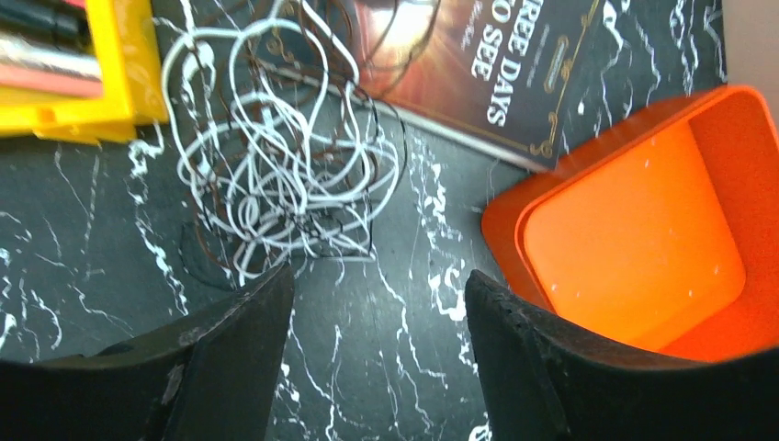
which direction does the book @ (468, 63) need to be dragged to reach the orange tray @ (631, 236), right or left?
right

With the orange tray @ (631, 236) as the fixed target, is the book @ (468, 63) moved down or up in the image?
down

